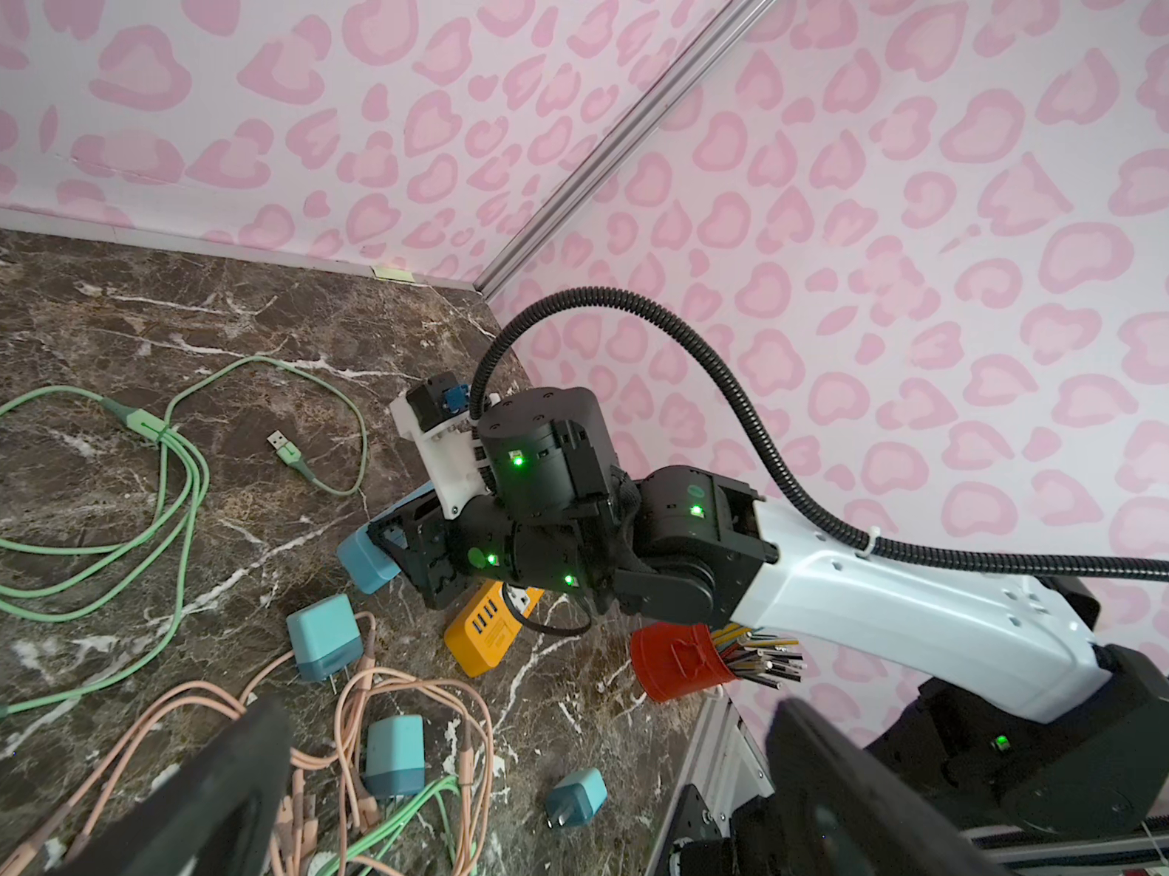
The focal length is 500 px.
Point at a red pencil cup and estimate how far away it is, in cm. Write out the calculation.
Pixel: (680, 666)
Endpoints: (634, 670), (713, 645)
Size in pixels = √((713 - 634)² + (670 - 645)²) = 83 px
True size ≈ 11.0 cm
Distance from the camera = focal length × true size / size in pixels = 500 × 11.0 / 83 = 66.3 cm
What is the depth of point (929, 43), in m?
0.555
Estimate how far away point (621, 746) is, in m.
0.569
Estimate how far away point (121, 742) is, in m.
0.275
